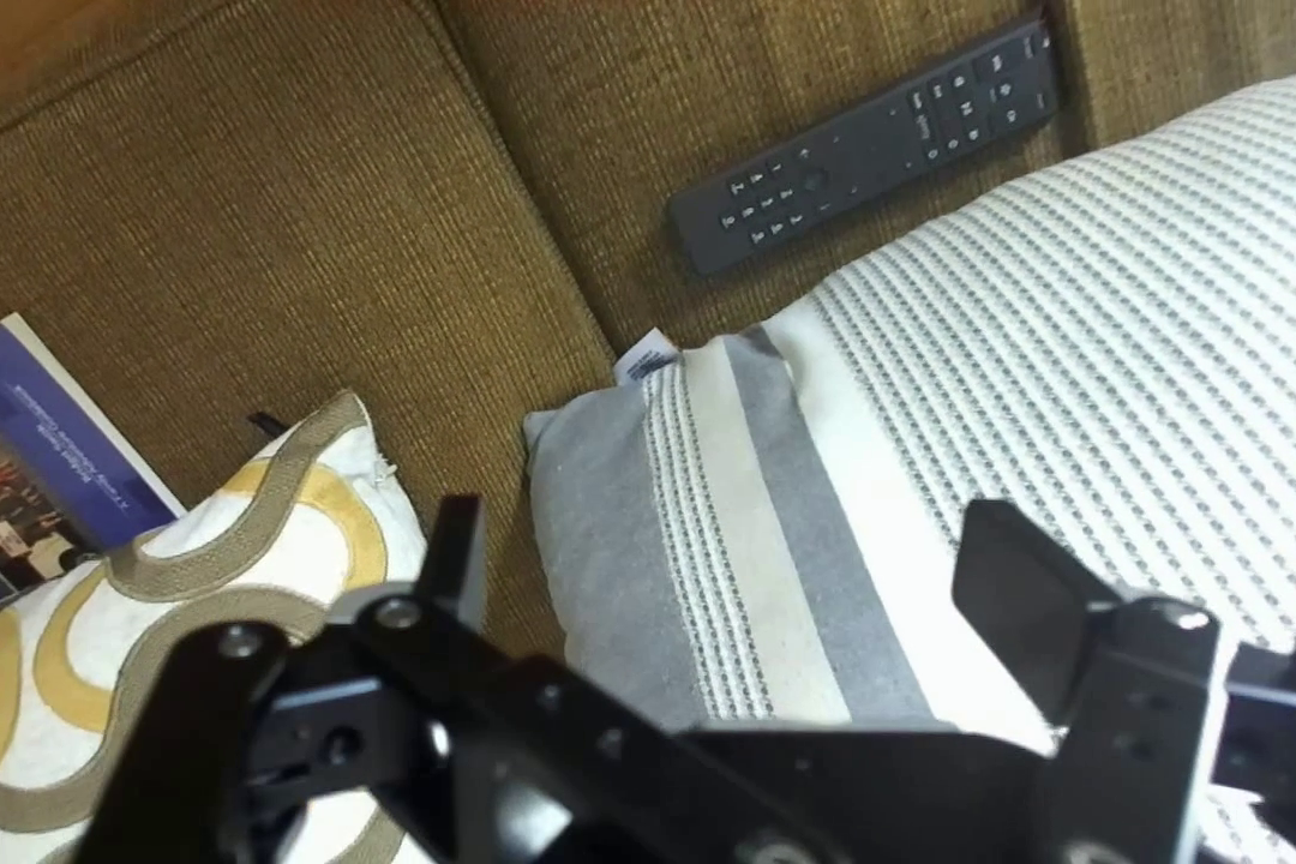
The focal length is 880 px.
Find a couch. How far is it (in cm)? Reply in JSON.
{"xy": [293, 228], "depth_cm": 43.9}
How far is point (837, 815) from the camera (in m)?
0.084
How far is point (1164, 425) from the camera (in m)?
0.272
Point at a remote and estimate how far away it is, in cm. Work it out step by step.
Position in the image: (863, 157)
Edge pixels: (850, 108), (891, 189)
Size in the image = √((891 - 850)² + (189 - 108)²) = 91 px
Actual size ≈ 4.2 cm
Depth = focal length · actual size / size in the image = 880 · 4.2 / 91 = 40.6 cm
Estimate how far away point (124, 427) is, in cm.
48.5
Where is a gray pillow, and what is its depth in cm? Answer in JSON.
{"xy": [977, 409], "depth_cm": 31.7}
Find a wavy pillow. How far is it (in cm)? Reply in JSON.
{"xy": [54, 672], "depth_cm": 42.1}
